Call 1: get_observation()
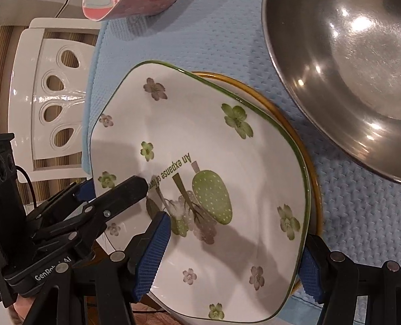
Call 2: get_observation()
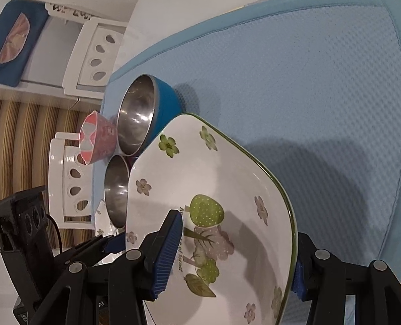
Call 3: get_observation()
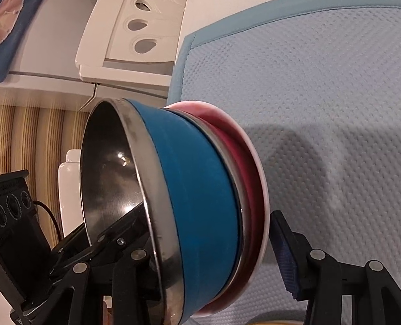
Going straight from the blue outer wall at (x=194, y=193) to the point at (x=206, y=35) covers 27 cm.
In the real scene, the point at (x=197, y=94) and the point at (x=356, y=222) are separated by 24 cm, point to point.
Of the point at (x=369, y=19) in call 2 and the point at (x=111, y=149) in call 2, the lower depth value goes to the point at (x=369, y=19) in call 2.
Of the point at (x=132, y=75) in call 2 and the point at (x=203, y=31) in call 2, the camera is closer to the point at (x=203, y=31) in call 2.
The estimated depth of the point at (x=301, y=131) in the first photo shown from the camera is 11 cm.
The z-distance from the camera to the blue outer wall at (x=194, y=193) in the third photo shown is 8 cm.
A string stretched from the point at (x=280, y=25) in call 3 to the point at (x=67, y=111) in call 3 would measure 127 cm.
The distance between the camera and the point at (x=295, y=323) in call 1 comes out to 12 cm.
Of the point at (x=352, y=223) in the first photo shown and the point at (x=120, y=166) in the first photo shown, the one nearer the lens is the point at (x=352, y=223) in the first photo shown.
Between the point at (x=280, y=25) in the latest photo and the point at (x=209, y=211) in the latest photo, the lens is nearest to the point at (x=209, y=211) in the latest photo.
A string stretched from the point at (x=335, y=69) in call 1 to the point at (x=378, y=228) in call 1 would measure 10 cm.
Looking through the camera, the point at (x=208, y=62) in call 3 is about 25 cm away.
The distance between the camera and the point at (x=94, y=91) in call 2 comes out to 66 cm.
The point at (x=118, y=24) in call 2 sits 65 cm from the camera.
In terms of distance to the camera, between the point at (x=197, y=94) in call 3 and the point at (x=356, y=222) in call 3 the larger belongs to the point at (x=197, y=94) in call 3.
